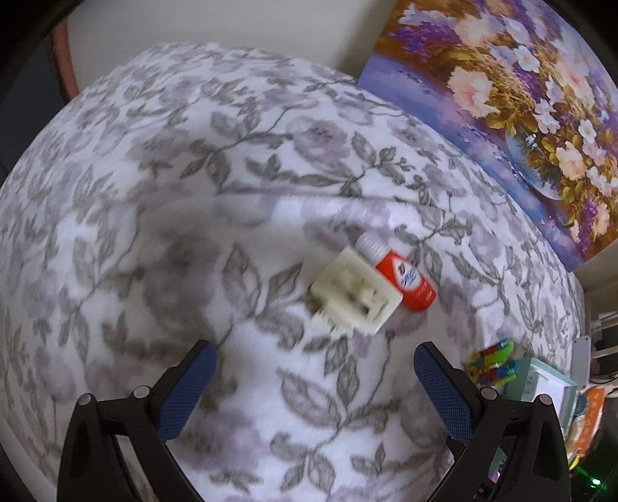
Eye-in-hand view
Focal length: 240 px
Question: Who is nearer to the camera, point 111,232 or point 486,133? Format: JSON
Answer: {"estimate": "point 111,232"}

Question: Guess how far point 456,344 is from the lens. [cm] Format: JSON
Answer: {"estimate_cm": 17.7}

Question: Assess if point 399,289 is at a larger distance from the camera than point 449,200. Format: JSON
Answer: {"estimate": false}

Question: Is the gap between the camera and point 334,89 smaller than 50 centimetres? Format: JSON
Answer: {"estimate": true}

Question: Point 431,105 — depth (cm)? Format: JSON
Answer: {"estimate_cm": 24.8}

